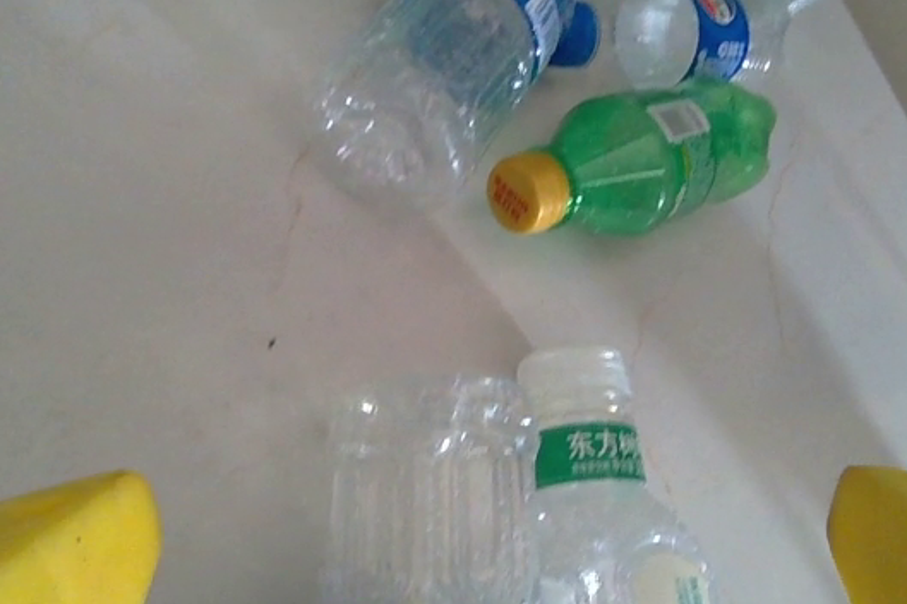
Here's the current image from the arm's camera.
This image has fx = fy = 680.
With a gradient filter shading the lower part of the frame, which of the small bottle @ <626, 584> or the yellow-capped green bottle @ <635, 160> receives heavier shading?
the small bottle
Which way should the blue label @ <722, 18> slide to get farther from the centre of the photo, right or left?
right
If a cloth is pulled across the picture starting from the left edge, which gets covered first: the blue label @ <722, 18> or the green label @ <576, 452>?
the green label
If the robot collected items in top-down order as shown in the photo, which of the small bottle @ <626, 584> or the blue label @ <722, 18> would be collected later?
the small bottle
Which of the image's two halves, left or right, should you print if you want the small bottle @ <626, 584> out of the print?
left
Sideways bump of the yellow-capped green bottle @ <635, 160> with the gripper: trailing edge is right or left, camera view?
left
